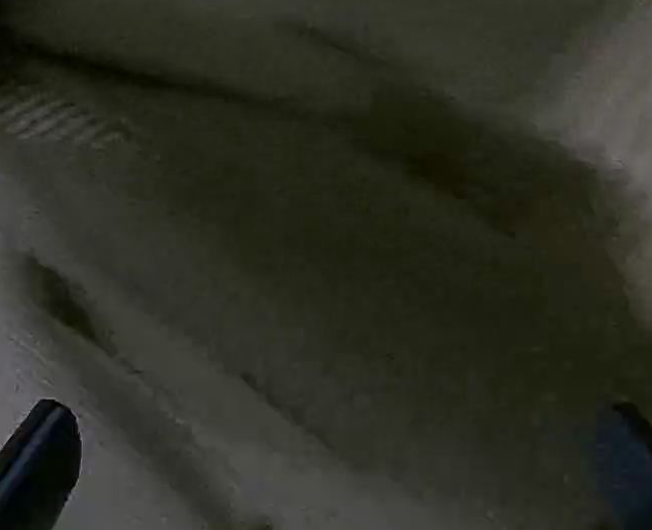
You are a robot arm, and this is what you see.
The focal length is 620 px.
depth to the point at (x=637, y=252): 22.2 cm
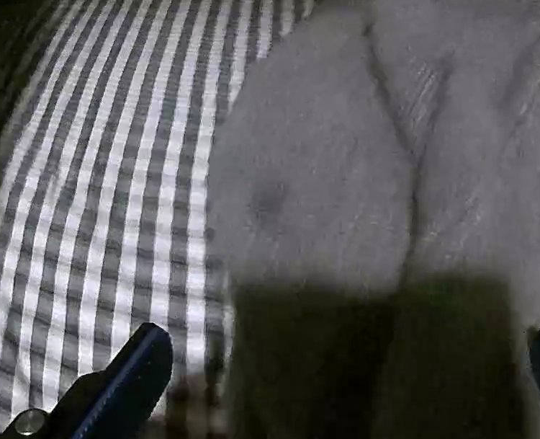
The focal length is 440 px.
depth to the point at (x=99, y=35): 27.3 cm
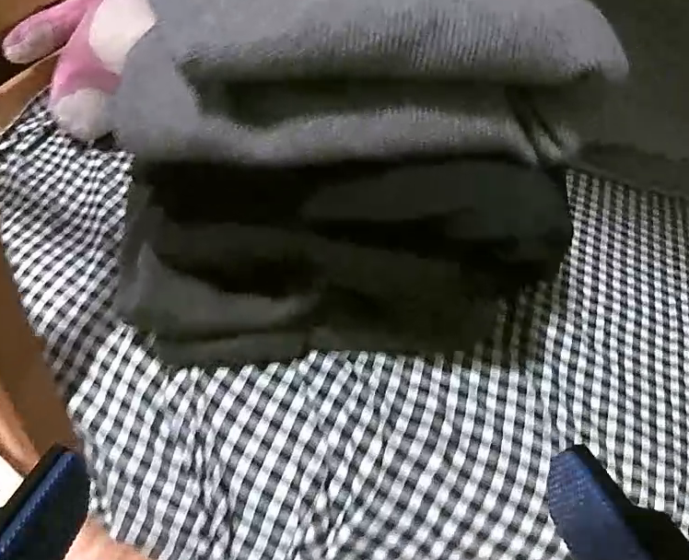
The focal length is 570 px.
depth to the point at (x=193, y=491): 35.7 cm
